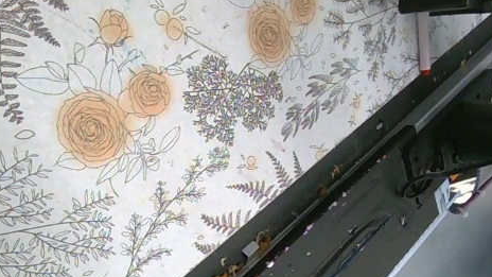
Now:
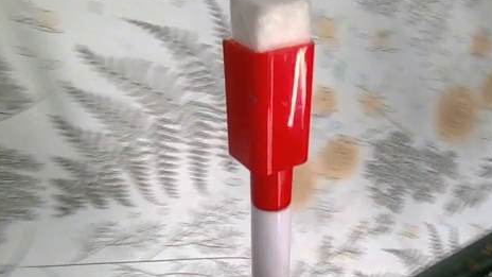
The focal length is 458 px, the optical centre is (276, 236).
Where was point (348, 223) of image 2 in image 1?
[178, 163]
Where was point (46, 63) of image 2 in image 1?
out of view
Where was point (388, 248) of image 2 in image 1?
[230, 184]
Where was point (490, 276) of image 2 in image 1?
[342, 196]
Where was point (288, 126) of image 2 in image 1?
moved
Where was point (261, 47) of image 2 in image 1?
moved
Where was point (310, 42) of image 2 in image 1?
moved
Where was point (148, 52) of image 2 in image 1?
out of view
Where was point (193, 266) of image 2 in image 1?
out of view
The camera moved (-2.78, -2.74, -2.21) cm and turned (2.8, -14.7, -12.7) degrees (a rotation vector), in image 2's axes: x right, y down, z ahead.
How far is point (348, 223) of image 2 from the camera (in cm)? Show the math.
In image 1: (178, 163)
Lens distortion: small
Without the rotation = (178, 163) rotated by (-2.8, 14.7, 12.7) degrees = (312, 180)
Parallax in y = 180 - 223 = -43 px
Pixels from centre = 180 - 236 = -56 px
Depth = (focal length * move down - pixels from centre * move ahead) / parallax = (458 * (-2.74) - (-56) * (-2.21)) / (-43) = (-1254.92 - 123.76) / (-43) = -1378.68 / (-43) = 32.1 cm
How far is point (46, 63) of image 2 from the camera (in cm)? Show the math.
In image 1: out of view, so can't triangulate
Depth by eye ~ 22.4 cm
